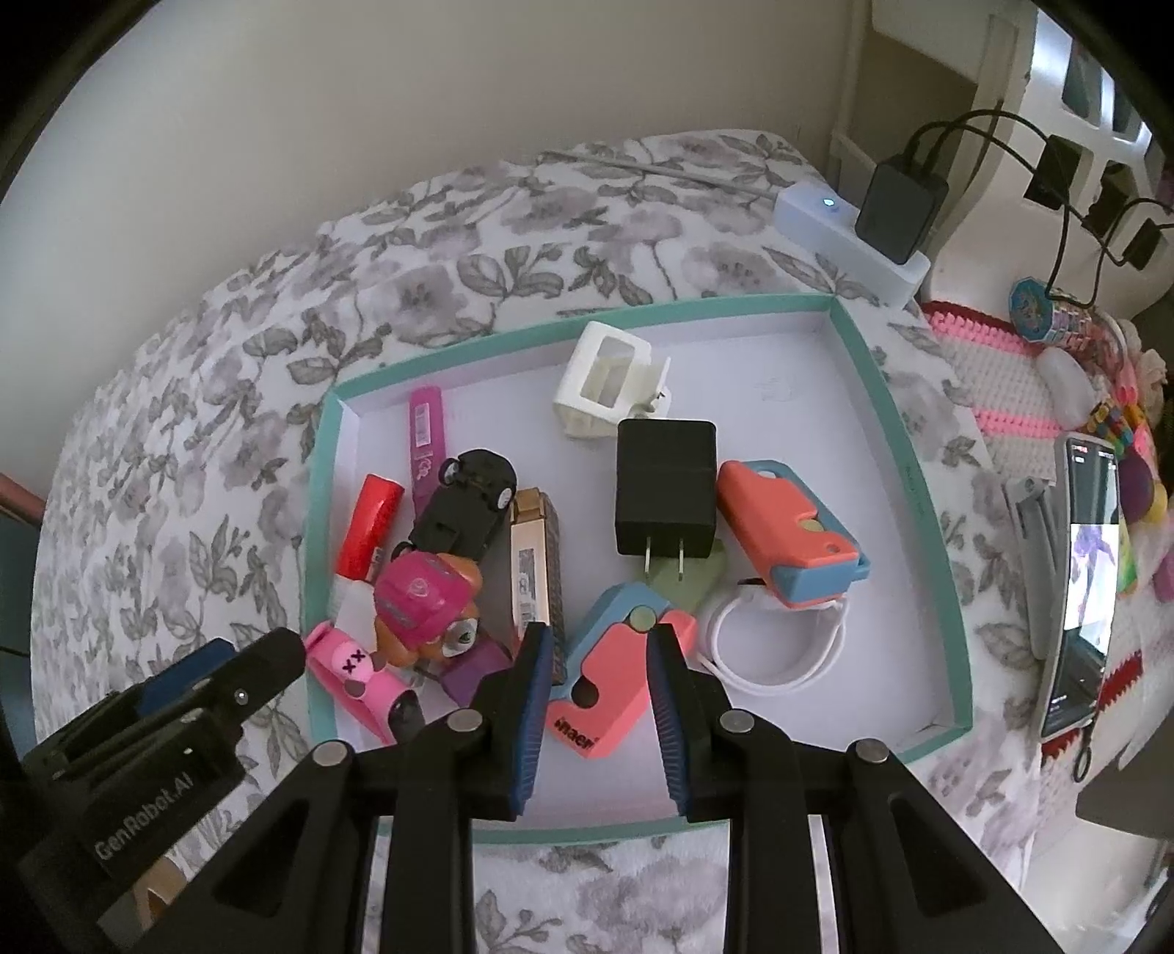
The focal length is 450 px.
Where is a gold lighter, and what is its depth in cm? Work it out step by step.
Pixel: (536, 577)
Opposite edges: (512, 588), (561, 585)
Apparent span = √((561 − 512)² + (588 − 585)²) = 49 px
True span ≈ 2.0 cm
Distance from the camera = focal length × true span ÷ apparent span = 450 × 2.0 ÷ 49 = 18.4 cm
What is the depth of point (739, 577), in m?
0.18
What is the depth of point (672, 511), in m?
0.17
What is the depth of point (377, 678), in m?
0.13
